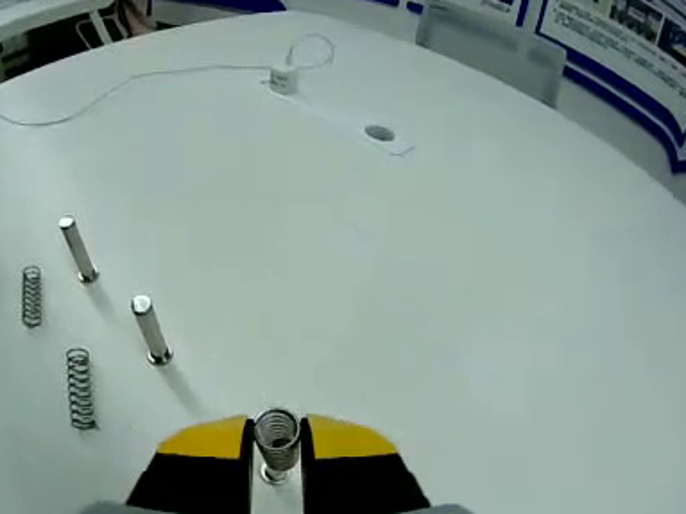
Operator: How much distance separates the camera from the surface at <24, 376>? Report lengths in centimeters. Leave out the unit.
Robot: 17.4
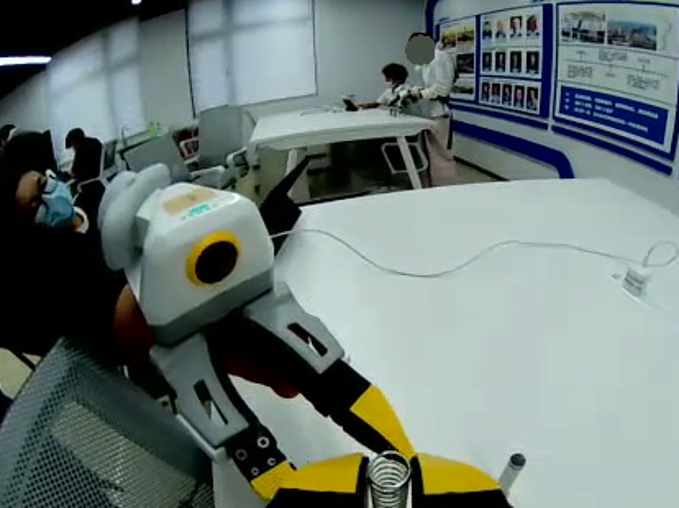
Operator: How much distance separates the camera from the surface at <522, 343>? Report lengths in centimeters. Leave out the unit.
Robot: 33.4
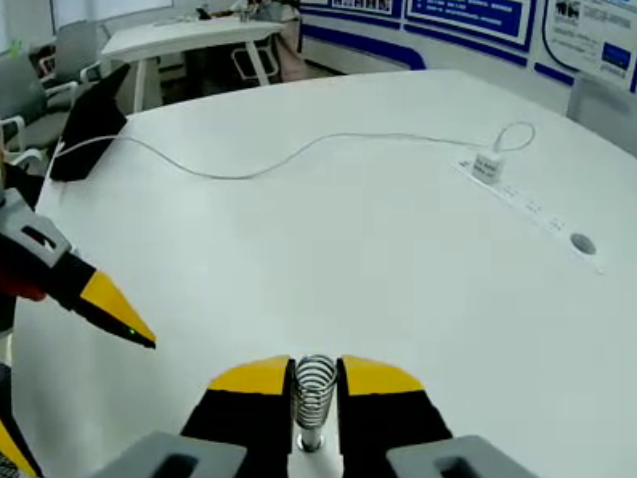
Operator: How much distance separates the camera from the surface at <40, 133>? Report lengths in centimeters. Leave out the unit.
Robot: 139.6
